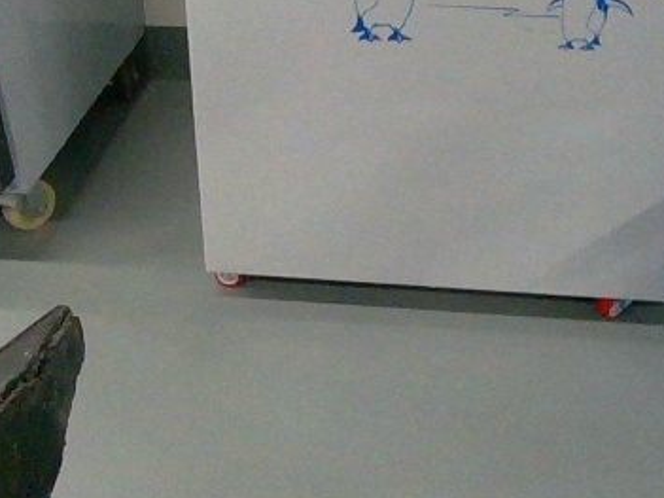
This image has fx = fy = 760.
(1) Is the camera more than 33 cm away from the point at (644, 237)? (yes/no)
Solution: yes
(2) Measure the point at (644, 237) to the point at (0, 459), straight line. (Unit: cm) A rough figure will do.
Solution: about 77 cm
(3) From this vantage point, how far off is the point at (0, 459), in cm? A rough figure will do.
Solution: about 8 cm
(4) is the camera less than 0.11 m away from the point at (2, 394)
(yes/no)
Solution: yes
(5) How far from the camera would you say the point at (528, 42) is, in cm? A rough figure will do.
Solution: about 65 cm
